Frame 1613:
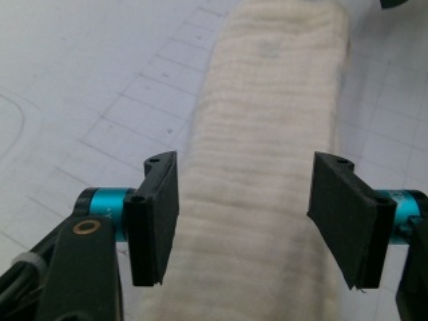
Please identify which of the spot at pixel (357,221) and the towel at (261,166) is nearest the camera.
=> The spot at pixel (357,221)
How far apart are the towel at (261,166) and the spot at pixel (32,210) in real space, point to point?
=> 11.5 cm
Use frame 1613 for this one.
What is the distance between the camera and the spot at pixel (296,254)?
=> 11.3 cm
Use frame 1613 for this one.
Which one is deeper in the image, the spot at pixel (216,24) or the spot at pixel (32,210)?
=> The spot at pixel (216,24)
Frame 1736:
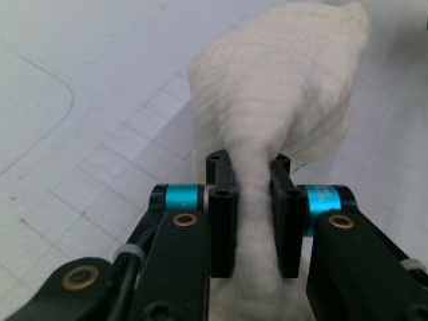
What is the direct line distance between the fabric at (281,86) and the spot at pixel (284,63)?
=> 1.9 cm
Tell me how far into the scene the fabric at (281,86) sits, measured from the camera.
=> 11.7 cm
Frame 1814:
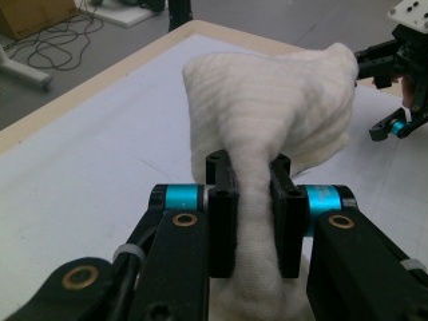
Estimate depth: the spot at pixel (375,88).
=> 47.6 cm
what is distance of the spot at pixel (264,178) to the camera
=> 9.4 cm
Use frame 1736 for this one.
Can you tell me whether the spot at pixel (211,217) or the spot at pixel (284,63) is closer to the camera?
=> The spot at pixel (211,217)
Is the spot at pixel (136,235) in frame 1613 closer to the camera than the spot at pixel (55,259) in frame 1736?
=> Yep
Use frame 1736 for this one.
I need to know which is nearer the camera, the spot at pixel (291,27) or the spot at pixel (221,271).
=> The spot at pixel (221,271)
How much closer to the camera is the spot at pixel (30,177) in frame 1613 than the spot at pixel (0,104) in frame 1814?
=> 134.5 cm
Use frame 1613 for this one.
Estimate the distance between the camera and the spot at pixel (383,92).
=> 17.5 cm
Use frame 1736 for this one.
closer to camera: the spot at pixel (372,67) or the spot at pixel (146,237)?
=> The spot at pixel (146,237)
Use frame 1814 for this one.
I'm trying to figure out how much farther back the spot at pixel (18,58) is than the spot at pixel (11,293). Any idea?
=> 156.2 cm
